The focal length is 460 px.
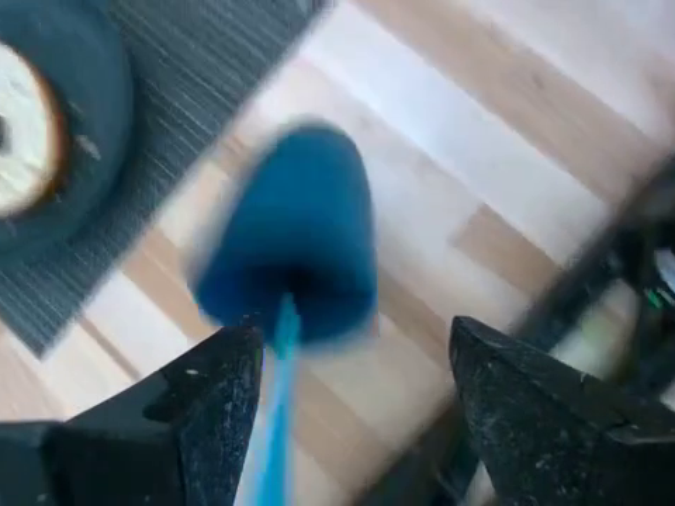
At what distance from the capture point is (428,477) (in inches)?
9.30

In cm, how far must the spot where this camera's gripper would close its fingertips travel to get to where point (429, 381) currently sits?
16.5

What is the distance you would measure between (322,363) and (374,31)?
0.657ft

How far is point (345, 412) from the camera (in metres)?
0.261

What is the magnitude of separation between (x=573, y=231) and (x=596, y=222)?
0.53 inches

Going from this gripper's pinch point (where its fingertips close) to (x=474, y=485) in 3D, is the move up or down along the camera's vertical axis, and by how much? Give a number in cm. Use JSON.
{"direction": "down", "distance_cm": 9.7}

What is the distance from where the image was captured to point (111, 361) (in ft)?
0.900

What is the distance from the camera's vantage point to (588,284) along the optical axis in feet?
0.780

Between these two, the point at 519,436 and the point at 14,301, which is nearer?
the point at 519,436

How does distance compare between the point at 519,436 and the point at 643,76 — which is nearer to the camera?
the point at 519,436

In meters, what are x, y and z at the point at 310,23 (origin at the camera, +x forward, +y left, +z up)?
(0.280, 0.017, 0.141)

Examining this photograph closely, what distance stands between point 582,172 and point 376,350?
0.153 metres

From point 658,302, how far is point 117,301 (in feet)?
0.970

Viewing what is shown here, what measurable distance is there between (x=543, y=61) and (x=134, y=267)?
0.272m

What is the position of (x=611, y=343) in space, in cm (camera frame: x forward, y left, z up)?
(24.4, -14.3, -4.8)

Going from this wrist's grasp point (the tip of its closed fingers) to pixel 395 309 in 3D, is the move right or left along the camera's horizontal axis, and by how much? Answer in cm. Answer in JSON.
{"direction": "right", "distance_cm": 2.7}

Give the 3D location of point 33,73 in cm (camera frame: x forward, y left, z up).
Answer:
(26.4, 18.2, 10.7)

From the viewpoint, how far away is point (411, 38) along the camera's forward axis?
10.79 inches

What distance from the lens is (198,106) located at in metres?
0.282

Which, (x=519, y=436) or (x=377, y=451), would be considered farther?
(x=377, y=451)

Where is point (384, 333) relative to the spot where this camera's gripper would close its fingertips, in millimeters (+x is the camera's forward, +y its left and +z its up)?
(153, -21, -27)

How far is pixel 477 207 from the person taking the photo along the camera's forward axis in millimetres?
263

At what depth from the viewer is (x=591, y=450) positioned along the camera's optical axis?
0.200 feet

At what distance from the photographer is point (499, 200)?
26.3 cm

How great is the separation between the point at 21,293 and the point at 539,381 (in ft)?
1.032
